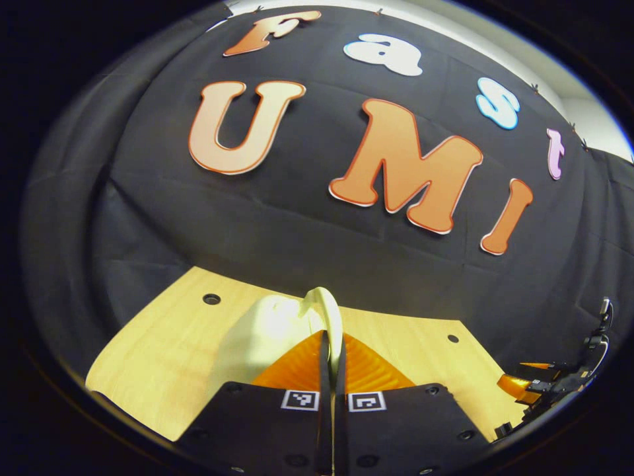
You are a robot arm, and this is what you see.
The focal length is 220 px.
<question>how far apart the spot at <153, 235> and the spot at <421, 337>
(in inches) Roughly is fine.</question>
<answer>approx 44 inches</answer>
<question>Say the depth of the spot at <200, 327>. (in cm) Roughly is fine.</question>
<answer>Around 50 centimetres.</answer>
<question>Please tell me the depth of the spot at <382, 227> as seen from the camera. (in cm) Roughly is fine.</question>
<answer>55 centimetres.</answer>
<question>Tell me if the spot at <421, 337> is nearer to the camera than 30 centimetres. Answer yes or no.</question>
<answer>No</answer>
